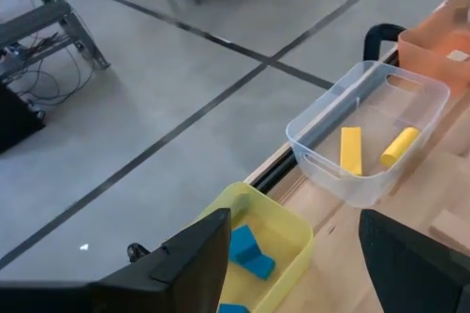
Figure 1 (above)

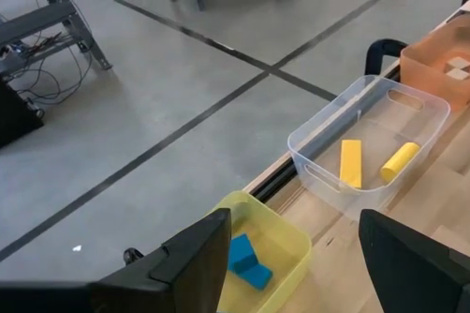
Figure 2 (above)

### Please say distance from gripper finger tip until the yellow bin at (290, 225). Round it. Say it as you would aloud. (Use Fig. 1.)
twenty-six centimetres

